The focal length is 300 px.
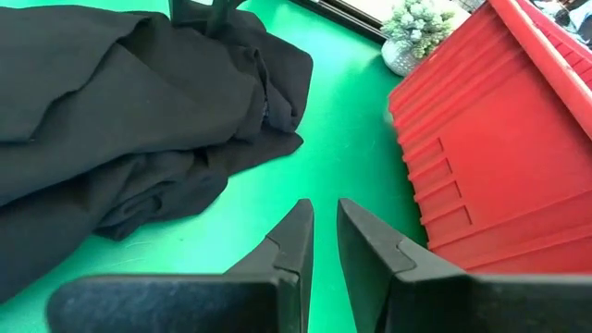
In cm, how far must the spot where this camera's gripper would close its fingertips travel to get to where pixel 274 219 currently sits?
19.9

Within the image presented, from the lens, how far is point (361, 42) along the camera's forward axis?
61.9 cm

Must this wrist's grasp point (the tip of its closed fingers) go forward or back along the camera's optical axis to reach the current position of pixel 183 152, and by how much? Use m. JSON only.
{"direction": "forward", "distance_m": 0.137}

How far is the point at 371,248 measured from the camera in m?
0.07

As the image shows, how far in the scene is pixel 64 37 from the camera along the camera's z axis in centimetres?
22.8

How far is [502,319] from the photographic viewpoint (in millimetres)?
35

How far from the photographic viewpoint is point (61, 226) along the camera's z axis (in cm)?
18.7

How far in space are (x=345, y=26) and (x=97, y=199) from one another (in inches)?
22.61

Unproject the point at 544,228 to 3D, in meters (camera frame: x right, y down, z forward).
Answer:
(0.215, 0.053, 0.252)

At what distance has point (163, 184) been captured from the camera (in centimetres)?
23.1

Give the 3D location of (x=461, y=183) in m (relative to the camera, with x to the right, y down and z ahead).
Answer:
(0.187, 0.019, 0.331)

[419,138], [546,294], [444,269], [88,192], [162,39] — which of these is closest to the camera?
[546,294]

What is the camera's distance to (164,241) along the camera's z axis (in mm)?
244

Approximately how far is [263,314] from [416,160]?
1.334ft

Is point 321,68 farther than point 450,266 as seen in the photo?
Yes

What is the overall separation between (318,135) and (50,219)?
0.30 meters

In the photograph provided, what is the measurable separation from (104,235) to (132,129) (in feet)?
0.28

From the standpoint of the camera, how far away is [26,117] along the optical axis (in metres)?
0.19

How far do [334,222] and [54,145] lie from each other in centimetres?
26.0

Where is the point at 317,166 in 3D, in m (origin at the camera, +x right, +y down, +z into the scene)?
(0.031, 0.001, 0.371)

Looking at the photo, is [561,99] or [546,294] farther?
[561,99]

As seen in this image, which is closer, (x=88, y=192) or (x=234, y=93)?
(x=88, y=192)

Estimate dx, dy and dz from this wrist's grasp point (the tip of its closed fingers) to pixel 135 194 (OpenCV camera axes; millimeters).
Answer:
(-125, 2, 107)

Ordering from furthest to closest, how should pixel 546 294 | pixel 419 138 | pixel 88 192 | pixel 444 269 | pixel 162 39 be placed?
pixel 419 138 > pixel 162 39 > pixel 88 192 > pixel 444 269 > pixel 546 294

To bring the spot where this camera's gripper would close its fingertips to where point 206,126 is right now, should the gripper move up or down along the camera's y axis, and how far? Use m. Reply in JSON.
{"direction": "up", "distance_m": 0.053}

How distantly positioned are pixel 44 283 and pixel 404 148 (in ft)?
1.35

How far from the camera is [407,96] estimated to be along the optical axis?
17.52 inches
